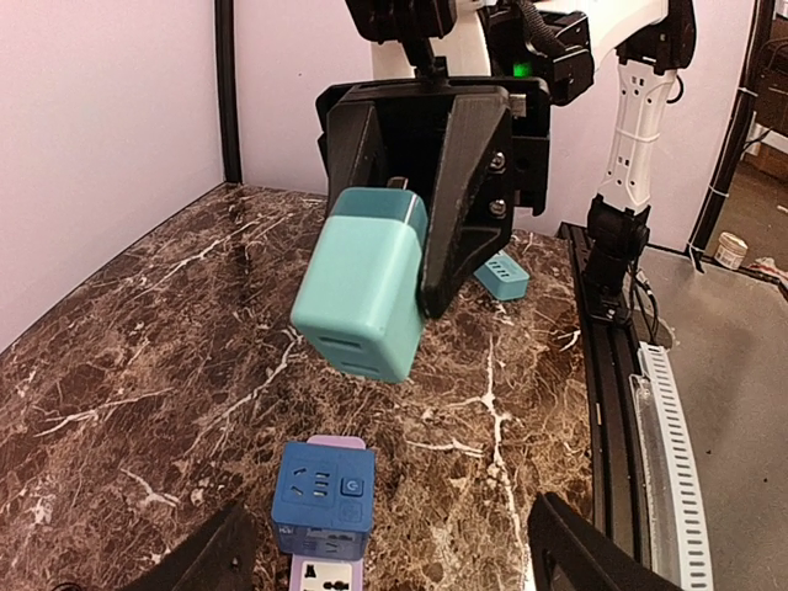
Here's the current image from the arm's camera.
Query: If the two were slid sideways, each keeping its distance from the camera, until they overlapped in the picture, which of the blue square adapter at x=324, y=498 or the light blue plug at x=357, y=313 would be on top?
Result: The light blue plug.
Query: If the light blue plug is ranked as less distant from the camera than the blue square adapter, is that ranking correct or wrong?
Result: Correct.
